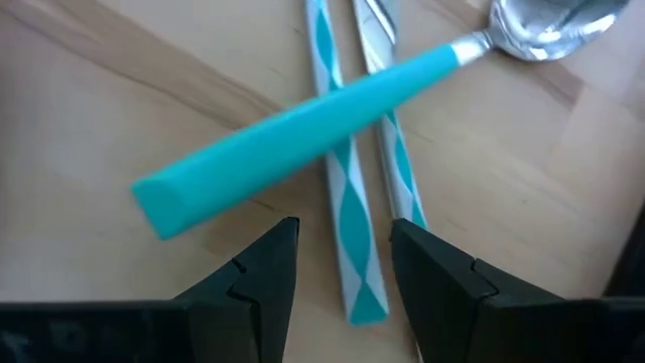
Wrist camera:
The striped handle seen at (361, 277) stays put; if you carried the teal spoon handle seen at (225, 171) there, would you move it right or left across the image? Right
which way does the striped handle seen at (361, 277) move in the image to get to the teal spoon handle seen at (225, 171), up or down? Up
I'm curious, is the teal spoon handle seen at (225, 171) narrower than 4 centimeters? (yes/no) Yes
